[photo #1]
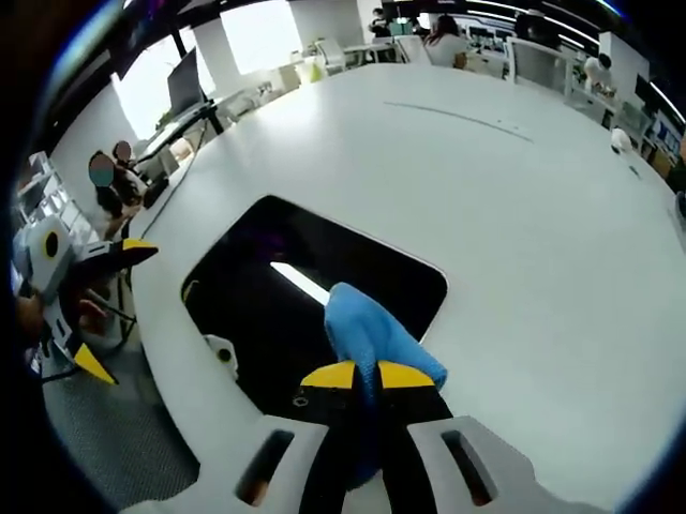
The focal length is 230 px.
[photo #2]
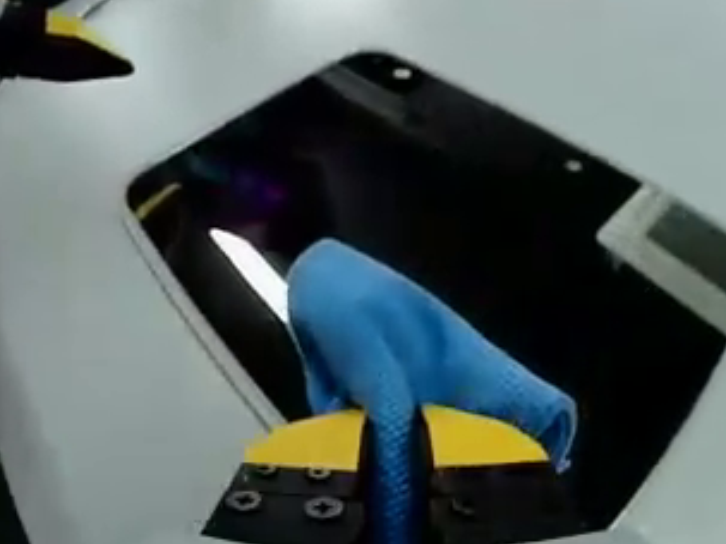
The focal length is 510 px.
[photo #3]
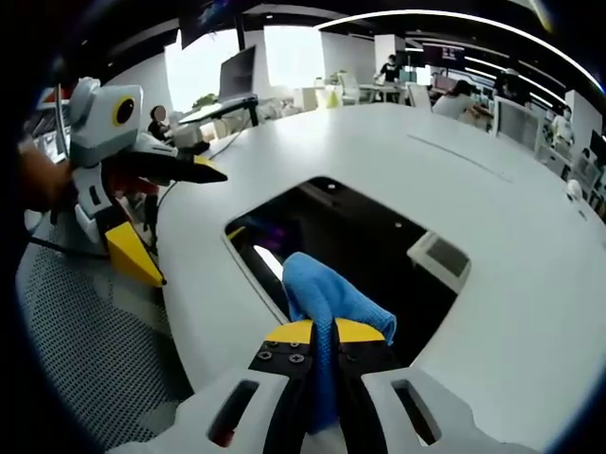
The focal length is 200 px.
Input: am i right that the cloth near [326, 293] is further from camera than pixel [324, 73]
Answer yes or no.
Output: No
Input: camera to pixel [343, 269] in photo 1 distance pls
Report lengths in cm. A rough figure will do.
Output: Looking through the camera, pixel [343, 269] in photo 1 is about 17 cm away.
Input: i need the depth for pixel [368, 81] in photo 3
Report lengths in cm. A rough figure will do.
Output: Relative to the camera, pixel [368, 81] in photo 3 sits at a depth of 430 cm.
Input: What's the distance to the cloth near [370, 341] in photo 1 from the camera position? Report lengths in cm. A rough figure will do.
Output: From where the picture was taken, the cloth near [370, 341] in photo 1 is about 11 cm away.
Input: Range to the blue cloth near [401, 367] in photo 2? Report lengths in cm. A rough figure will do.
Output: The blue cloth near [401, 367] in photo 2 lies at roughly 13 cm from the camera.
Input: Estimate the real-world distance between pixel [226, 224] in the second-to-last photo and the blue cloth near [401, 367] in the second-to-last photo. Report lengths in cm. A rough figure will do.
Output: The direct distance between pixel [226, 224] in the second-to-last photo and the blue cloth near [401, 367] in the second-to-last photo works out to 11 cm.
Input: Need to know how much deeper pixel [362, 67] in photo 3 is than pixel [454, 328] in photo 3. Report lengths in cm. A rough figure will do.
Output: Along the depth axis, pixel [362, 67] in photo 3 lies beyond pixel [454, 328] in photo 3 by 398 cm.
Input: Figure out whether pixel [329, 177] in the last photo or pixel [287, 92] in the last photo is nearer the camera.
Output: Of the two, pixel [287, 92] in the last photo and pixel [329, 177] in the last photo, the one nearest the camera is pixel [329, 177] in the last photo.
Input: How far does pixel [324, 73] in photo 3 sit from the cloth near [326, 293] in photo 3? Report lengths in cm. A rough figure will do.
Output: The real-world distance between the cloth near [326, 293] in photo 3 and pixel [324, 73] in photo 3 is approximately 563 cm.
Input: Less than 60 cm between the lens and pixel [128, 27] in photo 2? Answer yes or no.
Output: Yes
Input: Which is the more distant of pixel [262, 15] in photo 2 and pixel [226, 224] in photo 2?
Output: Between pixel [262, 15] in photo 2 and pixel [226, 224] in photo 2, the greater distance from the camera belongs to pixel [262, 15] in photo 2.
